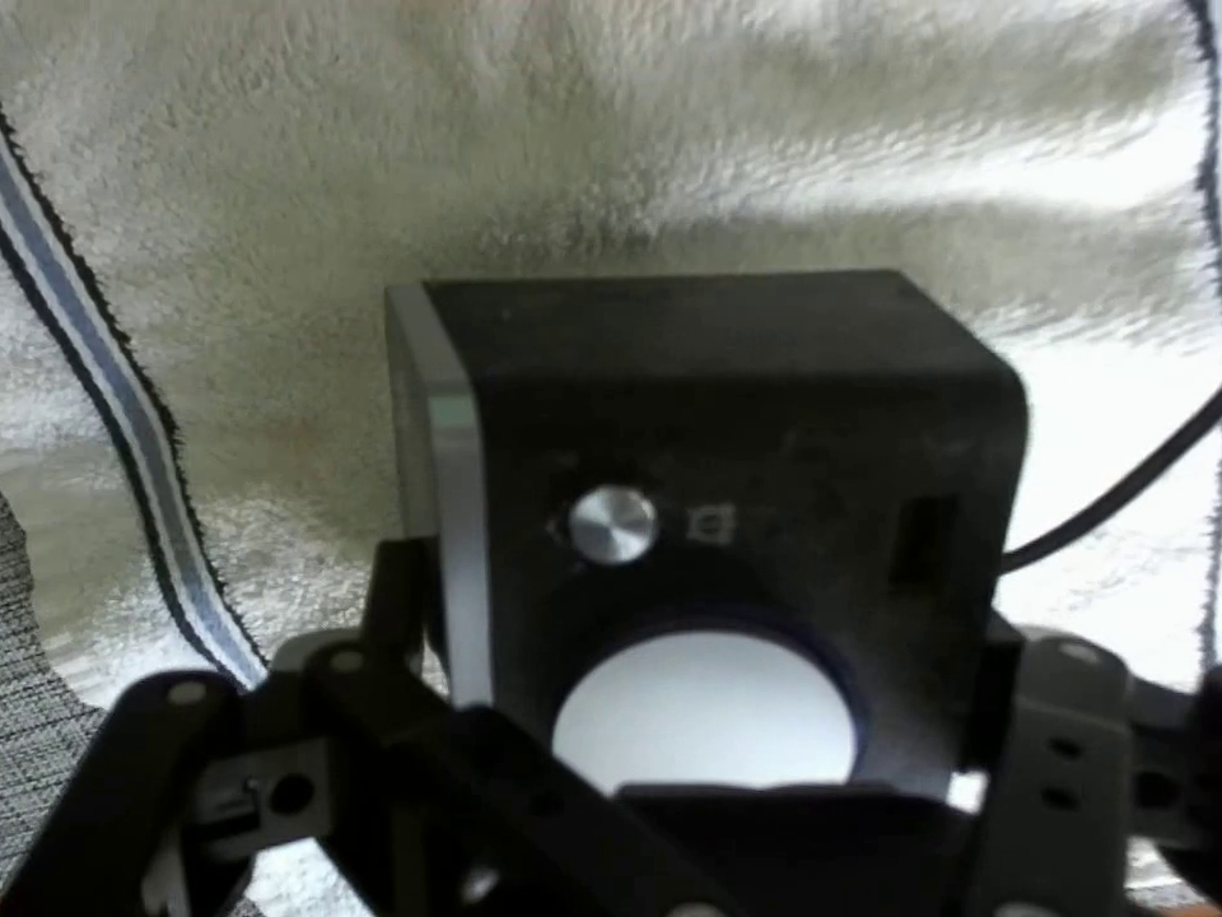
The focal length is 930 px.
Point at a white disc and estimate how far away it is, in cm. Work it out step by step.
Position in the image: (705, 708)
Edges: (559, 715), (847, 705)
Apparent size = sqrt((847 - 559)^2 + (715 - 705)^2) = 288 px
Physical size: about 3.6 cm
Depth = focal length * physical size / apparent size = 930 * 3.6 / 288 = 11.6 cm
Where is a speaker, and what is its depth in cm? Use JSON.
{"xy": [710, 454], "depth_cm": 10.9}
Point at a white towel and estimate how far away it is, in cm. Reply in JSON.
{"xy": [275, 154], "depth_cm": 19.1}
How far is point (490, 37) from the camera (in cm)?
17.7
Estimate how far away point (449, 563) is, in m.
0.119
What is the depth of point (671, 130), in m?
0.180
